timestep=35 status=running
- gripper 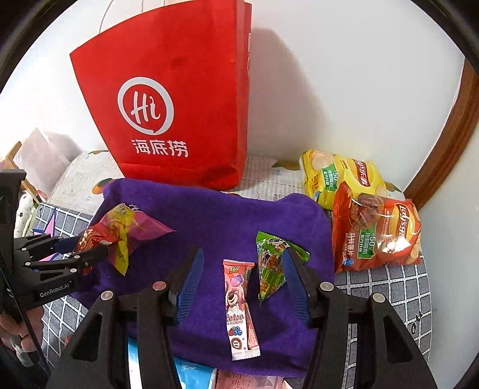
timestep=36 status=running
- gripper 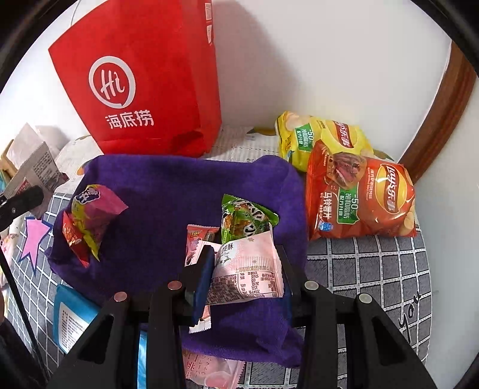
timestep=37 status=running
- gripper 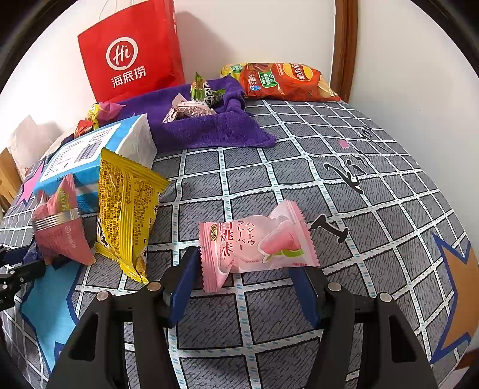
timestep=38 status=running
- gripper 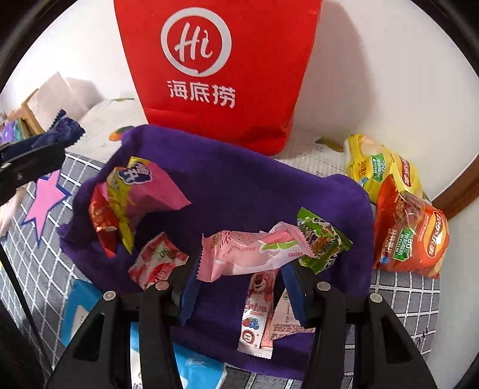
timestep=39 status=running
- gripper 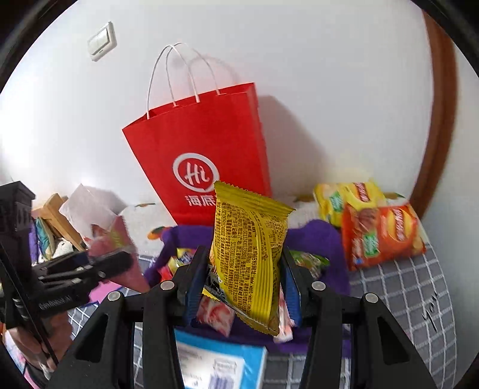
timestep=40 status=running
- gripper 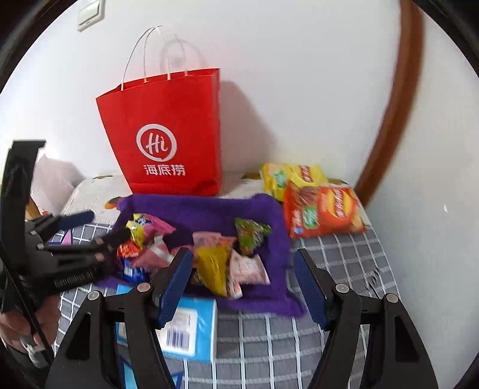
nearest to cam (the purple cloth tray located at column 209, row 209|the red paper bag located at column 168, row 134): red paper bag
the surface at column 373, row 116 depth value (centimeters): 38.4
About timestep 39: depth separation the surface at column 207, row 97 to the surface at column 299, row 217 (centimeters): 8.6
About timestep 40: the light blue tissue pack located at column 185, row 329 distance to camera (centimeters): 18.5
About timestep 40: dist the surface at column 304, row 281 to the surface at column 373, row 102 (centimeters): 52.4
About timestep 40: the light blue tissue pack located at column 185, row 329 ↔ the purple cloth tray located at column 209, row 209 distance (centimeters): 24.0
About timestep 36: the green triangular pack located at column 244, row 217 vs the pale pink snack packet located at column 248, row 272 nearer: pale pink snack packet
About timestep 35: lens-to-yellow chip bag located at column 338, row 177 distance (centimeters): 25.3
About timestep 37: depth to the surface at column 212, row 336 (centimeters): 8.2
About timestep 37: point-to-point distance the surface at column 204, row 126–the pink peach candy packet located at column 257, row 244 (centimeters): 14.4
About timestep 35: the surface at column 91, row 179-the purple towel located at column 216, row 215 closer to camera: purple towel located at column 216, row 215
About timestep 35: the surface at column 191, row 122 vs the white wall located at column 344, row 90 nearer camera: surface at column 191, row 122
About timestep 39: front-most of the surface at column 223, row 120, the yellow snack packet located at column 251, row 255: yellow snack packet located at column 251, row 255
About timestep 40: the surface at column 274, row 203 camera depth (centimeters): 36.7
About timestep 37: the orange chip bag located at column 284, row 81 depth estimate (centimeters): 28.2
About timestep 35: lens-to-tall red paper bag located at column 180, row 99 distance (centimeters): 16.5
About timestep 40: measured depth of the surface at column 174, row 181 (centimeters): 37.6
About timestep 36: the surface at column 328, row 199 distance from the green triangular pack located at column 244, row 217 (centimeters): 9.8
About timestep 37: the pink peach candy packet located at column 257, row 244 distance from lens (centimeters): 9.9
